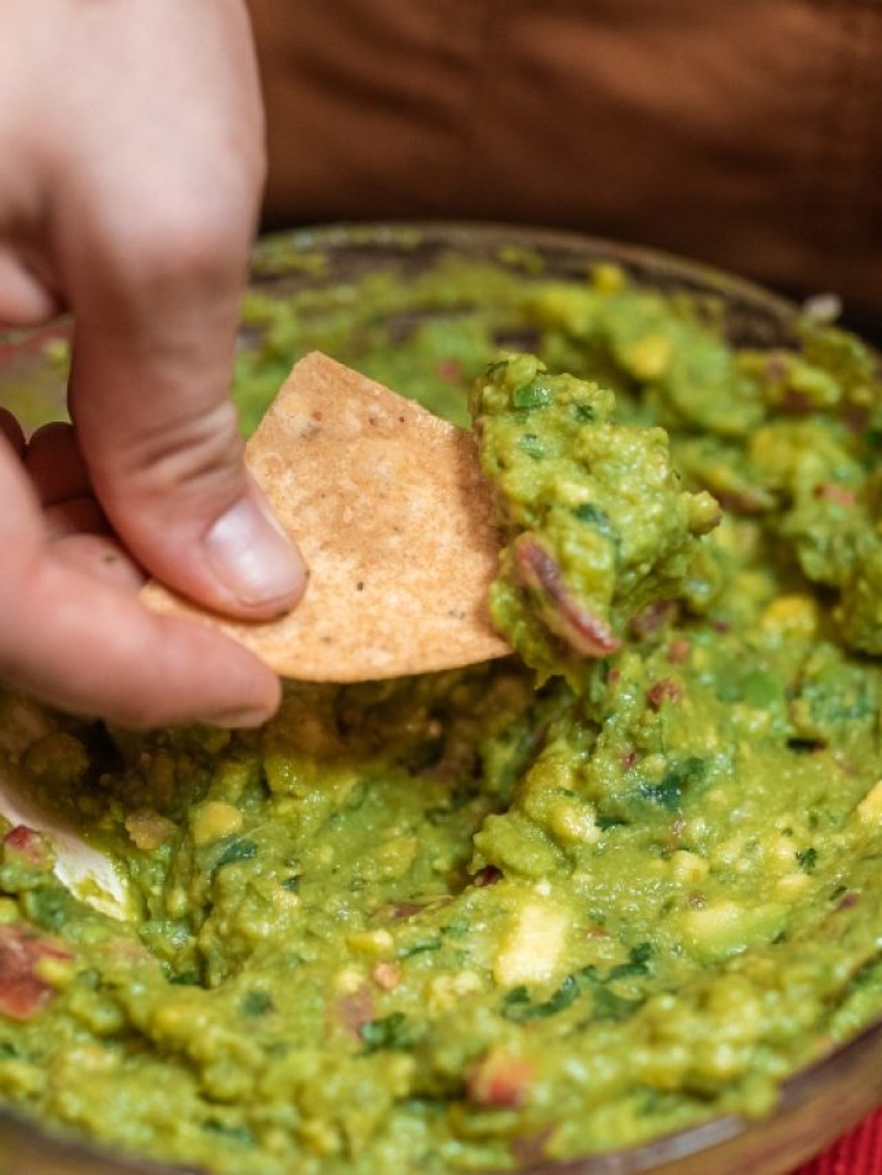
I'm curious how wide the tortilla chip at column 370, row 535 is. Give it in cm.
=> 5.1 centimeters
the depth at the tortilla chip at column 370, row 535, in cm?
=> 31.6 centimeters
